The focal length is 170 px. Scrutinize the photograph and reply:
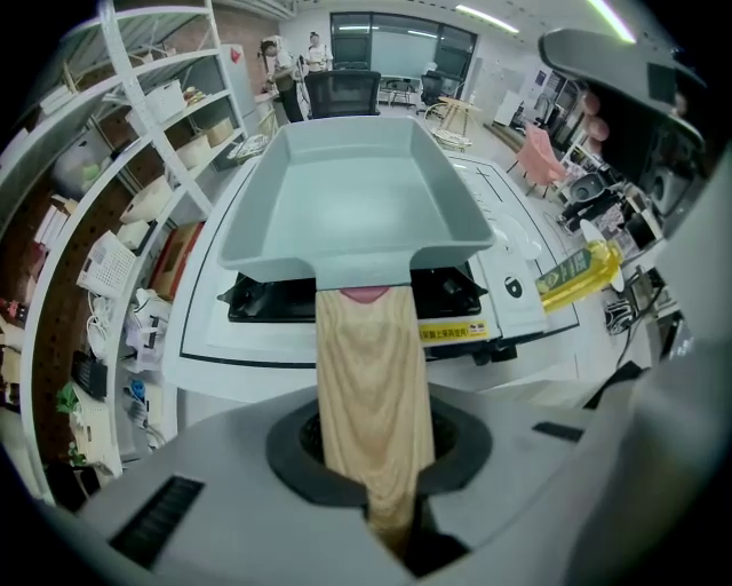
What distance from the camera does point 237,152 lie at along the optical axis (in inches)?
38.77

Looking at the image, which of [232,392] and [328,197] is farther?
[232,392]

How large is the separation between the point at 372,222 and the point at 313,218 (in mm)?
44

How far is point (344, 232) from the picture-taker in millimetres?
117

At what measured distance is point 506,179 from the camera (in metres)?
0.384

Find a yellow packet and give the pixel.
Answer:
(579,276)

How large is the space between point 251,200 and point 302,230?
0.146 ft

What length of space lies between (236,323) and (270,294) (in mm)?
40

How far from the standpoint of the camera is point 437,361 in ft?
0.662

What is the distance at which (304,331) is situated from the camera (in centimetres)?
12.5

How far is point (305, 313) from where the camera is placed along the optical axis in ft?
0.423

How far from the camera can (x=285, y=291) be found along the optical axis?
0.444 feet

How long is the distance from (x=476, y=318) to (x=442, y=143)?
6.185 feet

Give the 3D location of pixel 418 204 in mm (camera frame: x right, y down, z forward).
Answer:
(39, -70, 126)

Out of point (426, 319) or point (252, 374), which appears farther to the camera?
point (252, 374)

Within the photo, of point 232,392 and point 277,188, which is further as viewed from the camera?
point 232,392

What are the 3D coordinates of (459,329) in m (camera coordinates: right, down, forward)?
(0.072, 0.029, 0.128)

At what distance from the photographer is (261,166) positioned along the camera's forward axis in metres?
0.108
